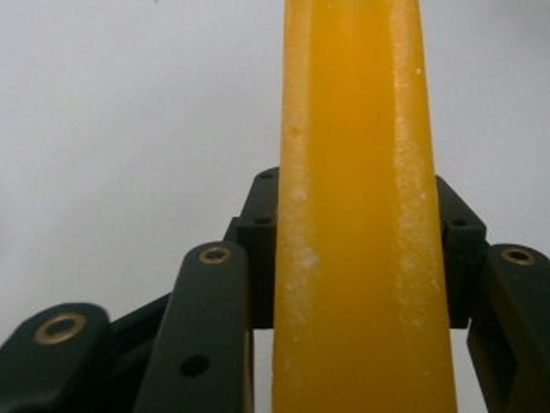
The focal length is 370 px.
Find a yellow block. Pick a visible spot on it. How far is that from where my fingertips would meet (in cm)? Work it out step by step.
Where the fingertips would meet: at (338, 190), depth ≈ 10.8 cm
Yellow block: at (363, 345), depth ≈ 6.8 cm
Ahead = object depth - fingertip depth = 6.8 - 10.8 = -4.0 cm
Right of the fingertips ≈ 0.3 cm
Down from the fingertips ≈ 3.0 cm
Straight-line distance = √(ahead² + right² + down²) = √((-4.0)² + 0.3² + 3.0²) = 5.0 cm
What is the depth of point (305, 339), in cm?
6.8
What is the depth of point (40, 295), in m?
0.185
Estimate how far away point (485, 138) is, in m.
0.254
